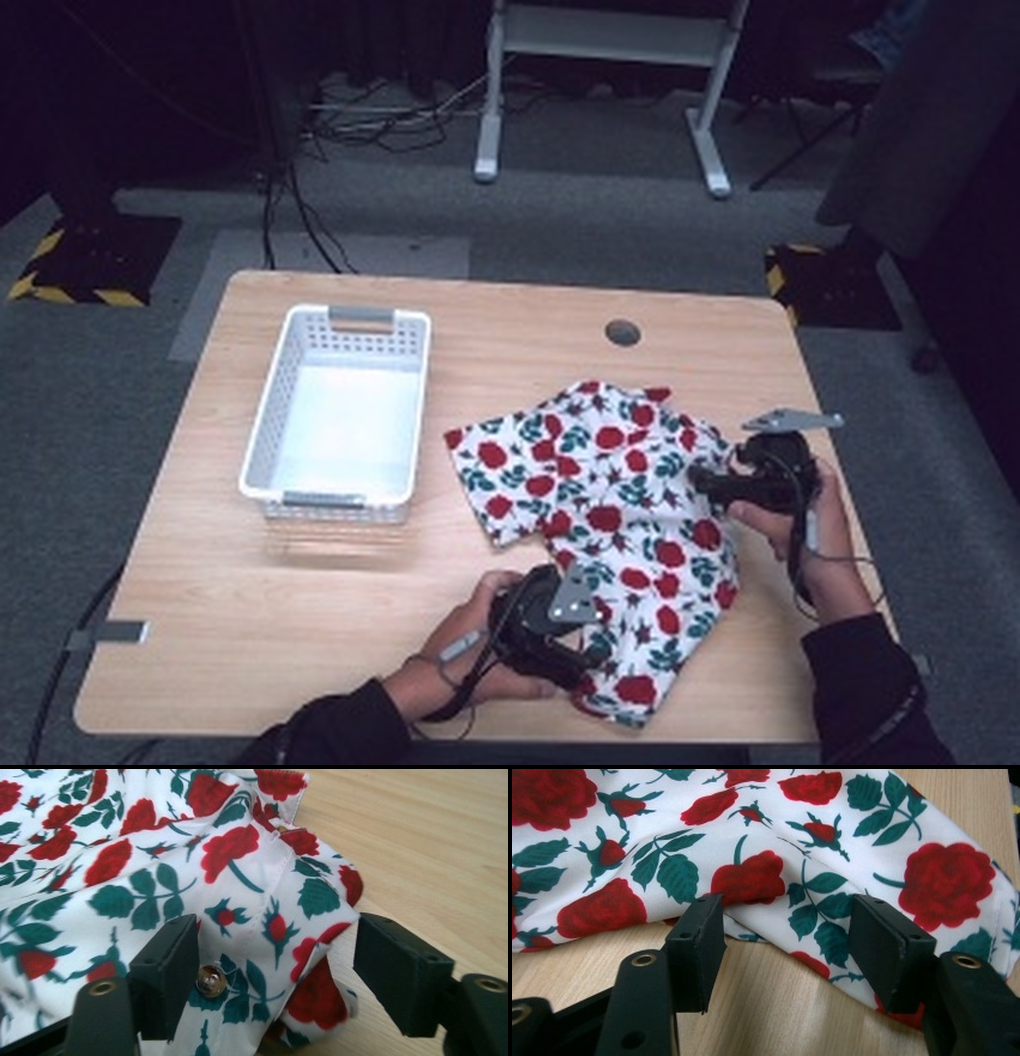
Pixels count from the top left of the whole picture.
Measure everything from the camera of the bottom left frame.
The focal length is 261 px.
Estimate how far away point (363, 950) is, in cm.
9.4
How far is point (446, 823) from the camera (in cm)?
19.7
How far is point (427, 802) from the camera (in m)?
0.207
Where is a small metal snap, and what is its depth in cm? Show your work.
Position in the image: (212, 981)
Edge pixels: (211, 965), (211, 998)
Span in pixels = 998 - 965 = 33 px
Physical span ~ 1.3 cm
Distance = focal length * physical span / span in pixels = 261 * 1.3 / 33 = 10.3 cm
